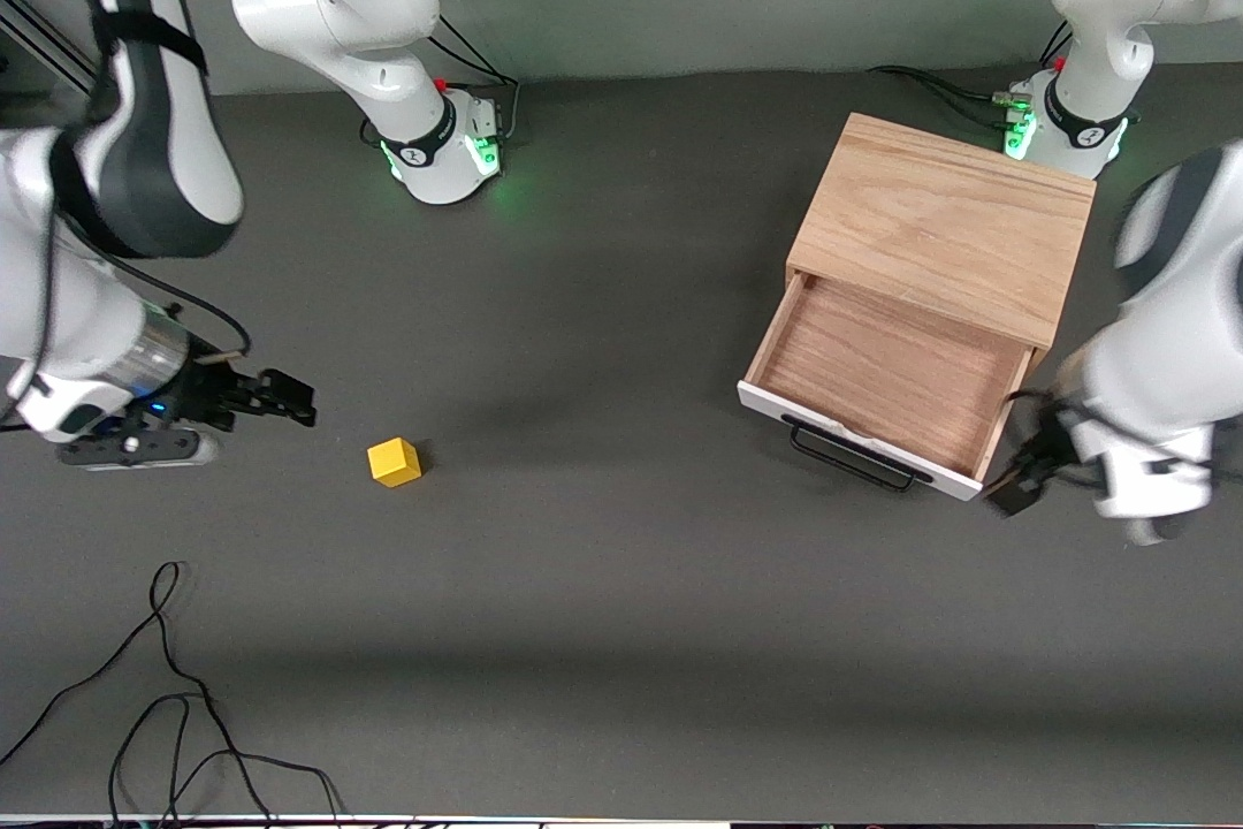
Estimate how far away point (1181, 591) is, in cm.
99.7
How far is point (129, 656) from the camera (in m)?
1.026
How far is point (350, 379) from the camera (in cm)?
116.2
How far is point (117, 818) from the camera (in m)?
0.962
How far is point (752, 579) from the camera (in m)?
1.032
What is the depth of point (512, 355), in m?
1.163
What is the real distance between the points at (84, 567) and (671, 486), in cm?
84.9
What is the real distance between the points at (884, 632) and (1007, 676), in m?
0.164
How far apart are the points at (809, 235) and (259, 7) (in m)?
0.733
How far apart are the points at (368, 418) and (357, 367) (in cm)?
9.3
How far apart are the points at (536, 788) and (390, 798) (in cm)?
18.5
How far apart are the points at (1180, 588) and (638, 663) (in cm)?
72.7
